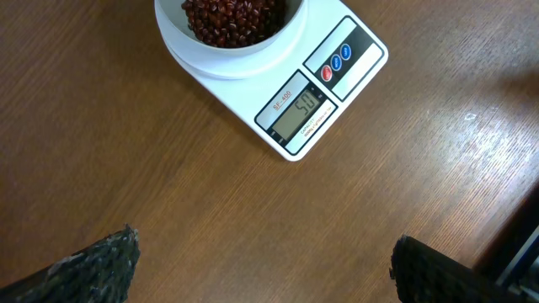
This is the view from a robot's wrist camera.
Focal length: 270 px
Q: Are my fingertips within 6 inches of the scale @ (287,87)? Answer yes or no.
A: No.
